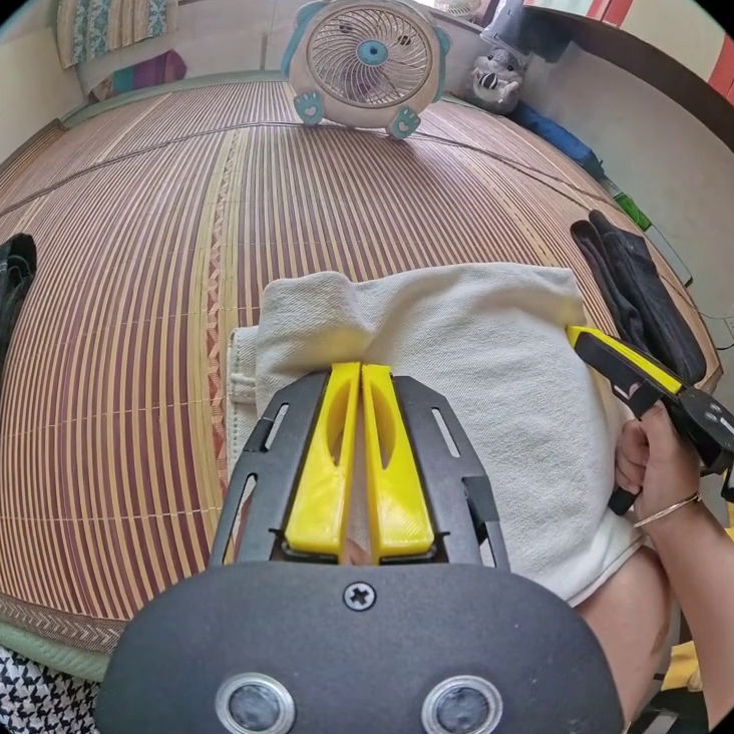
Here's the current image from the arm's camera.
- Determine the additional camera distance of the spot at (568, 170) over the spot at (186, 354). Report lengths in cm. Tell me briefly.
- Roughly 59.9 cm.
- Any idea how far the spot at (397, 170) is from the spot at (276, 259) (cm)? Tell me briefly.
- Estimated: 29.9 cm.
- Compare the depth of the spot at (547, 228) and the spot at (164, 495); which is closer to the camera? Tell me briefly.
- The spot at (164, 495) is closest.
- When you look at this picture and think about how far things are from the camera, which would you say is nearer, the spot at (511, 595) or the spot at (276, 259)? Tell me briefly.
- It's the spot at (511, 595).
- What depth does the camera see the spot at (397, 170) at (cm)? Tell me briefly.
- Close to 40.9 cm.
- Q: distance between the spot at (511, 595) and the spot at (186, 354) (cm)? Tell me briefly.
- Just about 24.7 cm.
